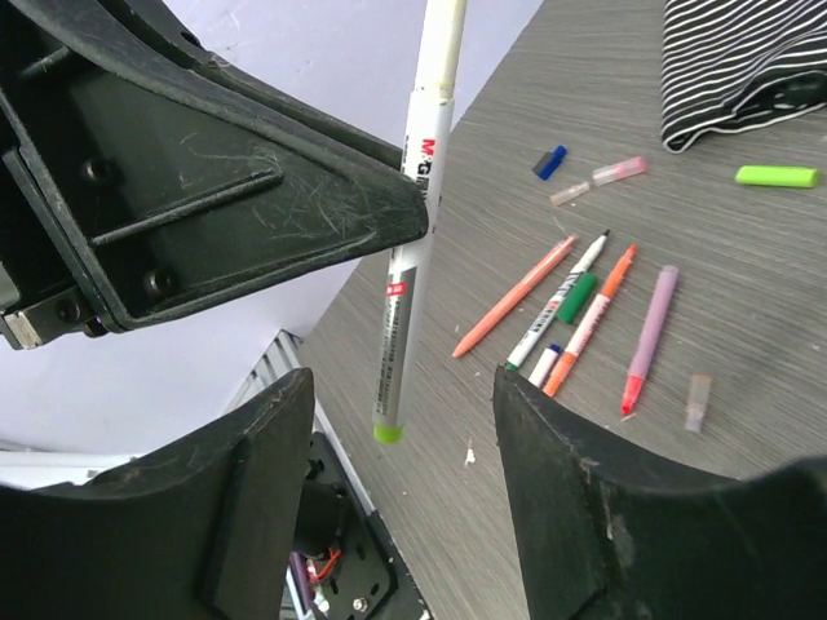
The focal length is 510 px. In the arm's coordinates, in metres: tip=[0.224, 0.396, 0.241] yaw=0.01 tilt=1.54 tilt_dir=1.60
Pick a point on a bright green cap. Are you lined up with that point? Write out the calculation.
Bright green cap: at (383, 433)
Going straight down, the gripper lands at: (399, 376)
Error right in the picture ≈ -0.012 m
Error up in the picture ≈ -0.012 m
Picture right, in the arm's axes = (cos(yaw), sin(yaw)) = (cos(0.01), sin(0.01)) = (1.000, 0.010)
Picture up, in the arm's axes = (-sin(yaw), cos(yaw)) = (-0.010, 1.000)
Move = error right × picture right + error up × picture up = -0.012 × (1.000, 0.010) + (-0.012) × (-0.010, 1.000) = (-0.012, -0.012) m
New position = tip + move = (0.224, 0.396) + (-0.012, -0.012) = (0.212, 0.384) m
Distance to move = √((-0.012)² + (-0.012)²) = 0.017 m
Lined up (within 0.02 m)? 0.017 < 0.02, so yes
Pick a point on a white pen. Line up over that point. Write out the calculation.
White pen: at (547, 315)
Going straight down, the gripper lands at: (399, 376)
Error right in the picture ≈ -0.039 m (as if seen from straight overhead; perspective puts the point's pixel right of the landing spot)
Error up in the picture ≈ 0.165 m
Picture right, in the arm's axes = (cos(yaw), sin(yaw)) = (cos(0.01), sin(0.01)) = (1.000, 0.010)
Picture up, in the arm's axes = (-sin(yaw), cos(yaw)) = (-0.010, 1.000)
Move = error right × picture right + error up × picture up = -0.039 × (1.000, 0.010) + 0.165 × (-0.010, 1.000) = (-0.041, 0.165) m
New position = tip + move = (0.224, 0.396) + (-0.041, 0.165) = (0.183, 0.561) m
Distance to move = √((-0.041)² + 0.165²) = 0.170 m
Lined up before the move (within 0.02 m)? 0.170 ≥ 0.02, so no
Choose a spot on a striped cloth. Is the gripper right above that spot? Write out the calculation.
Striped cloth: at (744, 61)
Going straight down, the gripper lands at: (399, 376)
Error right in the picture ≈ 0.153 m
Error up in the picture ≈ 0.285 m
Picture right, in the arm's axes = (cos(yaw), sin(yaw)) = (cos(0.01), sin(0.01)) = (1.000, 0.010)
Picture up, in the arm's axes = (-sin(yaw), cos(yaw)) = (-0.010, 1.000)
Move = error right × picture right + error up × picture up = 0.153 × (1.000, 0.010) + 0.285 × (-0.010, 1.000) = (0.150, 0.287) m
New position = tip + move = (0.224, 0.396) + (0.150, 0.287) = (0.374, 0.683) m
Distance to move = √(0.150² + 0.287²) = 0.324 m
Lined up (within 0.02 m)? 0.324 ≥ 0.02, so no
